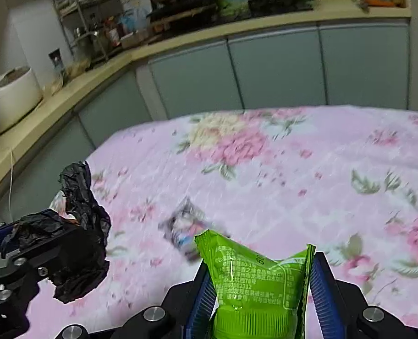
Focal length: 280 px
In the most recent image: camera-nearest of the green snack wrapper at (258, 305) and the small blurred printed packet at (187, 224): green snack wrapper
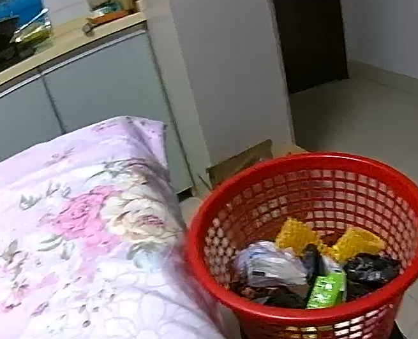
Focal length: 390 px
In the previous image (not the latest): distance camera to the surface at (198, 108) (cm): 128
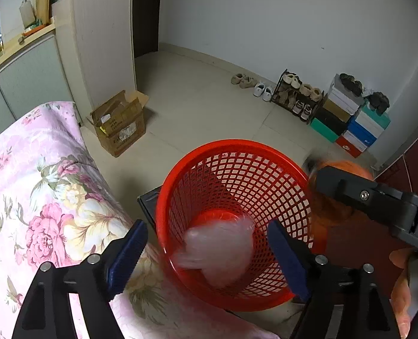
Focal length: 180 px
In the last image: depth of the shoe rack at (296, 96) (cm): 136
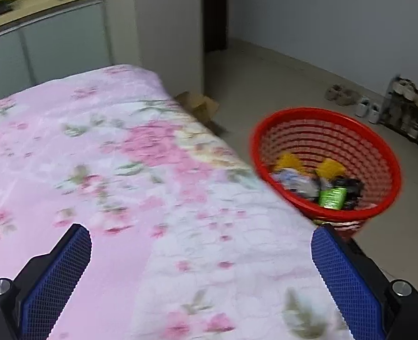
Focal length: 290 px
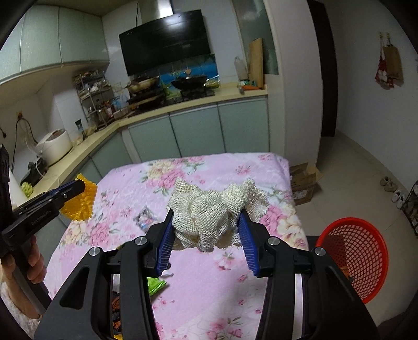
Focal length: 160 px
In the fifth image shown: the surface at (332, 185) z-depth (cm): 114
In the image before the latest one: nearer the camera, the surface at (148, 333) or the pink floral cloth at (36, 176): surface at (148, 333)
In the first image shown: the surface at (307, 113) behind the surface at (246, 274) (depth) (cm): 34
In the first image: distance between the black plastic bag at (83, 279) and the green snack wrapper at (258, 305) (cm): 12
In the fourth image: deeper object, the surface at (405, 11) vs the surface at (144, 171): surface at (405, 11)
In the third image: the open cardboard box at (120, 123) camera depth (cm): 86
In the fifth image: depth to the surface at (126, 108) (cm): 139
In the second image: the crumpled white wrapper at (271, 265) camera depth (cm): 33
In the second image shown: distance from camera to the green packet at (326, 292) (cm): 31
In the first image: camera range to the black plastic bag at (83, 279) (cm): 16
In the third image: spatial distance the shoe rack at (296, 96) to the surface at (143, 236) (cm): 163
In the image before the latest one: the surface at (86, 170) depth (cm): 30
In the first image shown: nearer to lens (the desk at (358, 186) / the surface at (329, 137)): desk at (358, 186)
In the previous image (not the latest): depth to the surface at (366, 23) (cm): 151
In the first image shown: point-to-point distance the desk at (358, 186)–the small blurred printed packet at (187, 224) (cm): 20
